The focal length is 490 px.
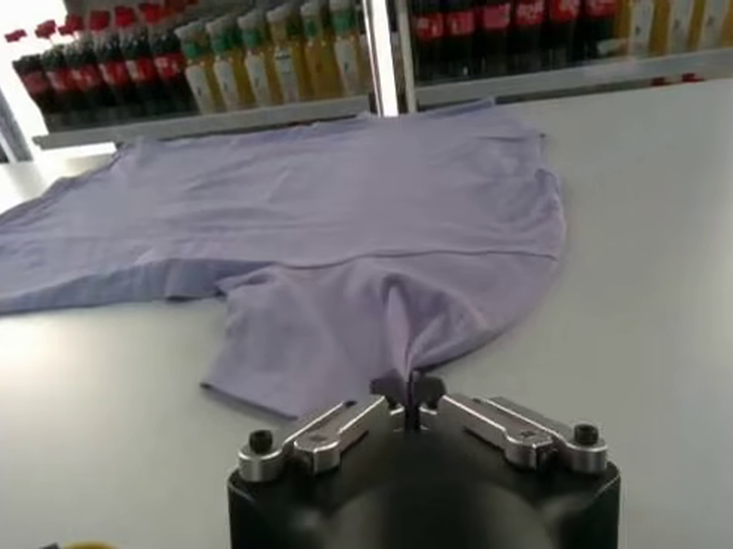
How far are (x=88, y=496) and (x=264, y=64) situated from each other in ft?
3.581

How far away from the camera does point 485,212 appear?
36.7 centimetres

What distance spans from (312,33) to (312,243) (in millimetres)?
899

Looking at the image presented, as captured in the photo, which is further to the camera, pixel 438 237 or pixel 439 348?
pixel 438 237

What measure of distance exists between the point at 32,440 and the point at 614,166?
446 millimetres

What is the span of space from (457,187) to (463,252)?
0.113 metres

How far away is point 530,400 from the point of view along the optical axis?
216mm

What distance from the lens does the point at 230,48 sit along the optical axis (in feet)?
3.753

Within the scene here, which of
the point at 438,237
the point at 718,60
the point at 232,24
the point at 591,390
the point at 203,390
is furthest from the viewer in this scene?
the point at 232,24

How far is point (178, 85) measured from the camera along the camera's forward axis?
119.5 centimetres

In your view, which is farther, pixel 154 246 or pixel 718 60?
pixel 718 60

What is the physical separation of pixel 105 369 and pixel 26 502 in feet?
0.268

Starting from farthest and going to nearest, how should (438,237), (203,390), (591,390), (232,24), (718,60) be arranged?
(232,24) > (718,60) > (438,237) > (203,390) > (591,390)

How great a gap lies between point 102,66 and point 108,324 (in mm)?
1108

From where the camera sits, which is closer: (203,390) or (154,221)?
(203,390)

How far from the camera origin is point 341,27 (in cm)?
107.3

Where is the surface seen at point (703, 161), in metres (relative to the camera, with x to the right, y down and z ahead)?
(0.282, -0.094, 0.391)

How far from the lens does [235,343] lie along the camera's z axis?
0.267 meters

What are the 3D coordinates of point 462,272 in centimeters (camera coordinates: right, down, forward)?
(6.0, -0.1, 30.1)

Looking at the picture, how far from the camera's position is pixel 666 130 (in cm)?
46.1

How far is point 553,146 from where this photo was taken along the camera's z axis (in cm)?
47.4

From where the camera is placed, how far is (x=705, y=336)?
229 millimetres

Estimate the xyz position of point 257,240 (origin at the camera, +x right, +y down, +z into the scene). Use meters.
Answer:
(-0.083, -0.026, 0.383)
